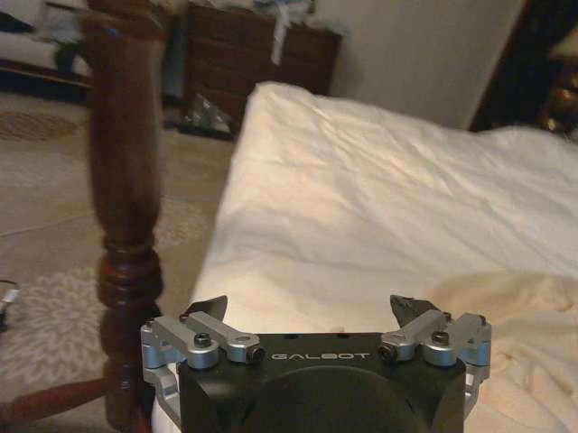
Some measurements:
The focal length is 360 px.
How far off is point (424,225) from whoever took this picture? approx. 0.58 m
Give me the depth of point (430,13). approx. 3.13 m
Estimate how far from the lens point (558,149) is. approx. 1.35 m
distance point (78,189) and point (424,225) approx. 1.67 m
